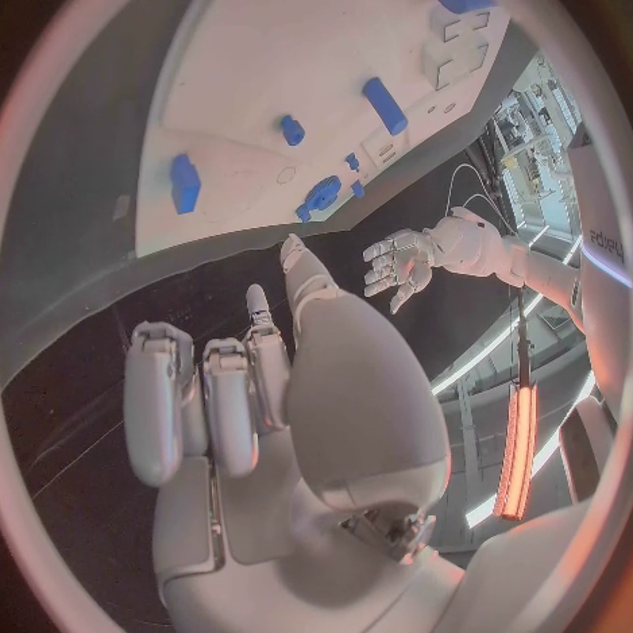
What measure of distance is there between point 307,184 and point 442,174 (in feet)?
2.574

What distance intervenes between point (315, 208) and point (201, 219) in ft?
0.591

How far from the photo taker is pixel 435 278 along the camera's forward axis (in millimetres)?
957

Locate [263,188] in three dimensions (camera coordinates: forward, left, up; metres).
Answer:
(0.175, 0.056, 0.112)

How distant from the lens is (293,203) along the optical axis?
25.3cm

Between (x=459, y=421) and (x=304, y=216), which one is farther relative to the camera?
(x=459, y=421)

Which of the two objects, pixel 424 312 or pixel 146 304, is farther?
pixel 424 312

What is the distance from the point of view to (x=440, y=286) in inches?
38.20

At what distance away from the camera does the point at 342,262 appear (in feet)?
3.276

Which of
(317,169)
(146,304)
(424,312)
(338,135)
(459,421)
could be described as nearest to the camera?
(338,135)

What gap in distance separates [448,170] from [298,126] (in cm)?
89.3

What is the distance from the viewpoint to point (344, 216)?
0.528 metres

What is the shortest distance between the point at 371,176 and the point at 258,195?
0.863ft

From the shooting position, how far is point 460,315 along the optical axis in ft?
3.314

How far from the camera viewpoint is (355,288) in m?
1.016

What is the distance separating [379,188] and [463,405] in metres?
2.986

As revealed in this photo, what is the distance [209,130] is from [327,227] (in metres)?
0.481

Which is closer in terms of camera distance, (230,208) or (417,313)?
(230,208)

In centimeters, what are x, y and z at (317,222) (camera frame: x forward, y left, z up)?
(42.2, -0.4, 18.4)

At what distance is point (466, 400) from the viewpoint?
2.140 m

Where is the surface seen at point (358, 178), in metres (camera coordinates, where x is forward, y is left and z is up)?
(0.306, -0.081, 0.210)

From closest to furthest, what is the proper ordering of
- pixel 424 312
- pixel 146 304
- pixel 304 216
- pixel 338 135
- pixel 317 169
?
pixel 338 135
pixel 317 169
pixel 304 216
pixel 146 304
pixel 424 312

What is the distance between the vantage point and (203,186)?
116 mm
